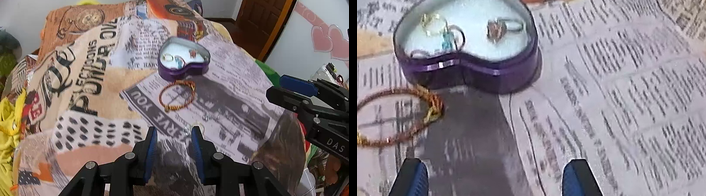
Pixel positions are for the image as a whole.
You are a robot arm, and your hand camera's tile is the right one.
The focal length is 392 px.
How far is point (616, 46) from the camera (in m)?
0.28
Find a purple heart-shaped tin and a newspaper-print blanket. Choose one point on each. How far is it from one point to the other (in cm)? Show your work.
Purple heart-shaped tin: at (478, 76), depth ≈ 26.2 cm
Newspaper-print blanket: at (629, 68), depth ≈ 27.2 cm
Difference across the image ≈ 11.0 cm
Depth difference = 27.2 - 26.2 = 1.0 cm
Total distance = √(difference across the image² + depth difference²) = √(11.0² + 1.0²) = 11.0 cm
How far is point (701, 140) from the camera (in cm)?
22.7
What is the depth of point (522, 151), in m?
0.23
